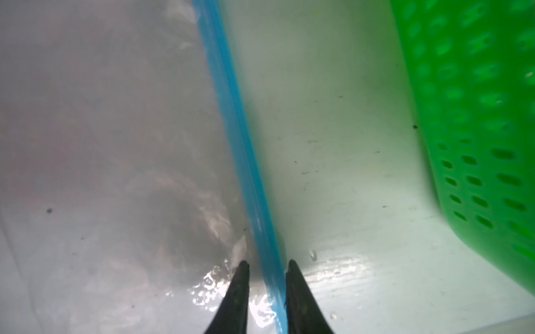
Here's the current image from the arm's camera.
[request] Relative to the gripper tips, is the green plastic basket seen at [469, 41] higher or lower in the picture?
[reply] higher
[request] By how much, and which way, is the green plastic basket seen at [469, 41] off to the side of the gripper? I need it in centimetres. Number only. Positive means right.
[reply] +6.0
